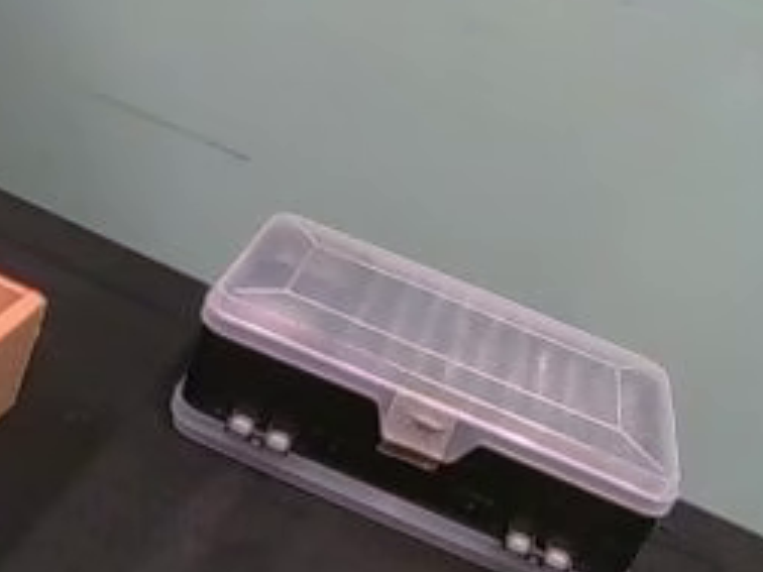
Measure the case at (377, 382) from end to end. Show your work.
Physical span ≈ 15.6 cm
Edges: (202, 306), (674, 511)
Apparent span = √((674 - 202)² + (511 - 306)²) = 515 px
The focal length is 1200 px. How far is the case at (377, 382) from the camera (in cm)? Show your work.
Depth = focal length · physical span / apparent span = 1200 · 15.6 / 515 = 36.3 cm
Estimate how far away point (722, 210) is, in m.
0.661
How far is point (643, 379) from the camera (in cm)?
41.8
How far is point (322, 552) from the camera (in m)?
0.361
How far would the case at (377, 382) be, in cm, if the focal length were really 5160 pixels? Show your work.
Depth = focal length · physical span / apparent span = 5160 · 15.6 / 515 = 156.3 cm
